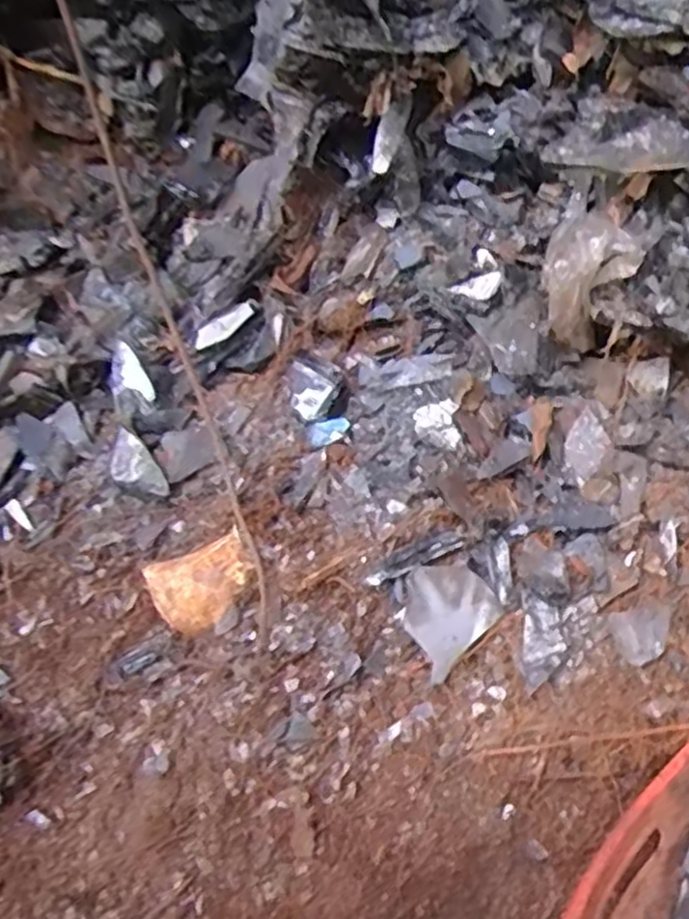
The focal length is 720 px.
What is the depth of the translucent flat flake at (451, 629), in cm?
62.9
